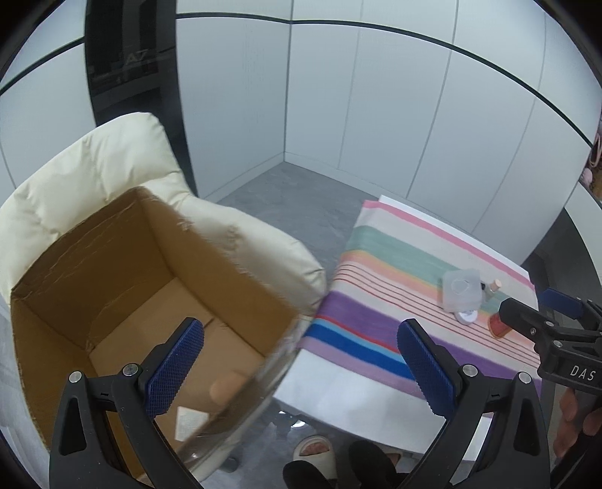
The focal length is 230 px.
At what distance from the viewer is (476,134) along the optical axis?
2.495 ft

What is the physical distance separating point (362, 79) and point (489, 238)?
1.150 m

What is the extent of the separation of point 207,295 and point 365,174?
49.27 inches

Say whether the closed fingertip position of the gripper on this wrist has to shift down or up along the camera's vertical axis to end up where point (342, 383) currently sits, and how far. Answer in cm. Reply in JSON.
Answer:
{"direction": "down", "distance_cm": 14.4}

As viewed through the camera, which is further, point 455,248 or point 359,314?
point 455,248

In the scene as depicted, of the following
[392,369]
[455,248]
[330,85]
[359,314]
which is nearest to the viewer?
[392,369]

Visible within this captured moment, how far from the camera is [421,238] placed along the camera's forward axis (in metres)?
0.481

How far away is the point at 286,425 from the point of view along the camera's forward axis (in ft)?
1.878

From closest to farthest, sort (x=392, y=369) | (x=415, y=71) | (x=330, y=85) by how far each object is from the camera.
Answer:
(x=392, y=369)
(x=415, y=71)
(x=330, y=85)

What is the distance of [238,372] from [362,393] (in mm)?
182

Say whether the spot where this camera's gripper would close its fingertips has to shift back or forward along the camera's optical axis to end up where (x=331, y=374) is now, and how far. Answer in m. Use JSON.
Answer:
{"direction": "forward", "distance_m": 0.158}

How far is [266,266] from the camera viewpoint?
0.365m

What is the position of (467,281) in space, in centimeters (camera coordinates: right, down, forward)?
(31.1, 5.2, 34.4)

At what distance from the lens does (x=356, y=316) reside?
349 mm

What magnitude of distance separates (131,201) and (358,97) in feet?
3.971

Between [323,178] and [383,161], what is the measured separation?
16.83 inches

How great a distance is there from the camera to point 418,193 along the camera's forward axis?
118.0 centimetres

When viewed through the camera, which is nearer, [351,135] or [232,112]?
[232,112]

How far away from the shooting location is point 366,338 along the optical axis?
0.325 meters

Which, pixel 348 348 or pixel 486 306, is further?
pixel 486 306

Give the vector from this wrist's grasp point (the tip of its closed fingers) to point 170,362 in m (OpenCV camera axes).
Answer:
(-0.049, 0.007, -0.059)

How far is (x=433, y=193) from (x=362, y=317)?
1.104 m

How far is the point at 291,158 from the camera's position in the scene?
1.551 metres

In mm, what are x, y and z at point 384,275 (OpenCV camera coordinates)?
(157, 41, 406)

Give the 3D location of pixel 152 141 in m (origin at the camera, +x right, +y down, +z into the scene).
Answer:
(-0.302, -0.231, 0.363)

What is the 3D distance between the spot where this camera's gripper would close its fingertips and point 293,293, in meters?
0.241

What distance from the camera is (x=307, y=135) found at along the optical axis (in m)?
1.354
